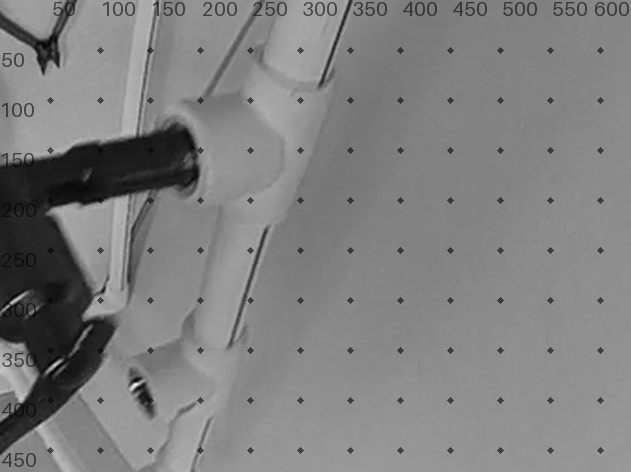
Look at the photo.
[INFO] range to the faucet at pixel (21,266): 0.152 m
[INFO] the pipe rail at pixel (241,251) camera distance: 0.265 m
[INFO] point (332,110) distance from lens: 0.708 m
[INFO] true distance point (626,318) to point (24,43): 0.623 m
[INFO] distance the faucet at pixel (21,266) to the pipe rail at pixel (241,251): 0.121 m
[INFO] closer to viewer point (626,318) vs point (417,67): Point (626,318)
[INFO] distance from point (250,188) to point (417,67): 0.470 m
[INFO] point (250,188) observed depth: 0.229 m
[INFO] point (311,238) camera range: 0.731 m
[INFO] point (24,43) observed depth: 0.538 m
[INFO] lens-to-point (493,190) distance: 0.611 m
